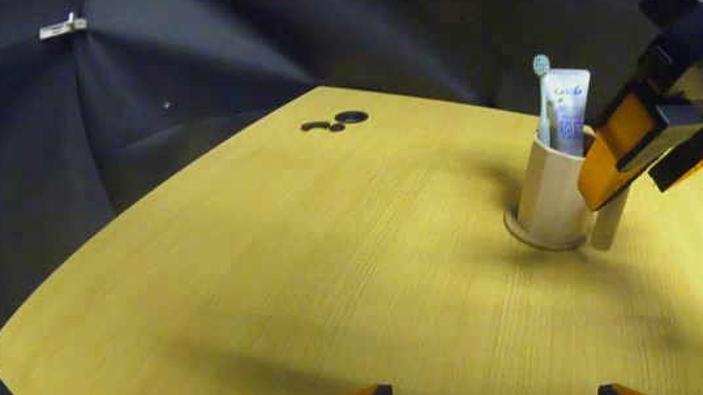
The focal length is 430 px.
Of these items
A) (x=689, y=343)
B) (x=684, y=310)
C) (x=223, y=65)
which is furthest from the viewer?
(x=223, y=65)

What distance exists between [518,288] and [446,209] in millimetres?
134

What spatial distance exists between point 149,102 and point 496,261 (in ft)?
2.231

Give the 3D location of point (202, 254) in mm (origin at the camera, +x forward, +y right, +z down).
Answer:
(368, -141, 56)

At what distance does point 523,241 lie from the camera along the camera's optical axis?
363 mm

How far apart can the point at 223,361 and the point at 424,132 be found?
44.6cm

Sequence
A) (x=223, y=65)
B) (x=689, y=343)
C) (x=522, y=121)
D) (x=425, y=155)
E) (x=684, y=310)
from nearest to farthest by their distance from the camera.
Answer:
(x=689, y=343) < (x=684, y=310) < (x=425, y=155) < (x=522, y=121) < (x=223, y=65)

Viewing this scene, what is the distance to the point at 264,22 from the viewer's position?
668 millimetres

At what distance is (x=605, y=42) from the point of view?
50.3 centimetres

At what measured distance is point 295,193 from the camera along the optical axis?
45.3cm

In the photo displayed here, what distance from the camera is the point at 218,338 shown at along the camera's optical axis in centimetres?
28.5

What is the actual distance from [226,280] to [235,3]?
1.833 feet

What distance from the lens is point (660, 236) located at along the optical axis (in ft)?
1.130

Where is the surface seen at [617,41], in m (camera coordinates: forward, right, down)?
(0.493, 0.376, -0.280)

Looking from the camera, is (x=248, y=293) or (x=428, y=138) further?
(x=428, y=138)

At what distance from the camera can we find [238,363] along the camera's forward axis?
0.265 m

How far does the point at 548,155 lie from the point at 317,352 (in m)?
0.255

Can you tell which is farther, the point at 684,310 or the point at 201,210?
the point at 201,210

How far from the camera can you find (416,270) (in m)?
0.340

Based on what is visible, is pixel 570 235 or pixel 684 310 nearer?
pixel 684 310

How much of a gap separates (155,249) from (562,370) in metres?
0.368

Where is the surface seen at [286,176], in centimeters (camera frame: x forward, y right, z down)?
(48.8, -7.8, -2.7)

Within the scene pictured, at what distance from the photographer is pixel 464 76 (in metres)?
0.652
